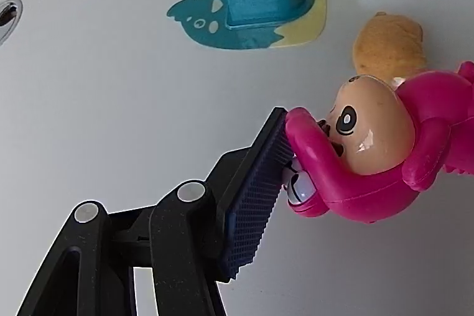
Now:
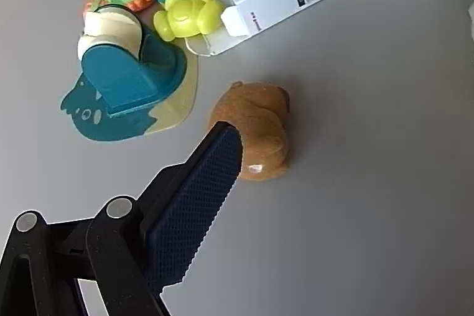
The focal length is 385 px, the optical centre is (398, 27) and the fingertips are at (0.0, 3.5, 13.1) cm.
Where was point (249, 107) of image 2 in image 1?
[400, 30]
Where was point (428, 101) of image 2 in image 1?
out of view
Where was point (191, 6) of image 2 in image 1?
out of view
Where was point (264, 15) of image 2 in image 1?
out of view
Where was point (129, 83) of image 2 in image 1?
out of view
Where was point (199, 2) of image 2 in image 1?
out of view
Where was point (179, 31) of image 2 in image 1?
out of view
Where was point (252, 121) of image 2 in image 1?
[406, 40]
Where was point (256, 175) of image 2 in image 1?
[397, 87]
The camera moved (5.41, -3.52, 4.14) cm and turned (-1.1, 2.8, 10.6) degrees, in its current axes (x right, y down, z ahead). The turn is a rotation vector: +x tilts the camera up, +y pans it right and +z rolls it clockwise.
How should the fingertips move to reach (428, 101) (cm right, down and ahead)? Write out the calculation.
Match in image 1: out of view, so can't triangulate
Estimated depth ≈ 18.6 cm
Right of the camera = (x - centre x) · depth / focal length = (428 - 398) · 18.6 / 385 = 1.4 cm
Down from the camera = (y - centre y) · depth / focal length = (101 - 27) · 18.6 / 385 = 3.6 cm
Offset = (right, down, depth) - fingertips = (1.4, 3.6, 18.6) - (0.0, 3.5, 13.1) = (1.4, 0.1, 5.5) cm
Would the fingertips close on that exact spot? no
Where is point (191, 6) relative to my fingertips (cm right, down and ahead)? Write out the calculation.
Match in image 1: out of view, so can't triangulate
Estimated depth ≈ 19.5 cm
Right of the camera ≈ -11.7 cm
Down from the camera ≈ -1.2 cm
Offset = (right, down, depth) - fingertips = (-11.7, -1.2, 19.5) - (0.0, 3.5, 13.1) = (-11.7, -4.7, 6.4) cm
Would the fingertips close on that exact spot? no
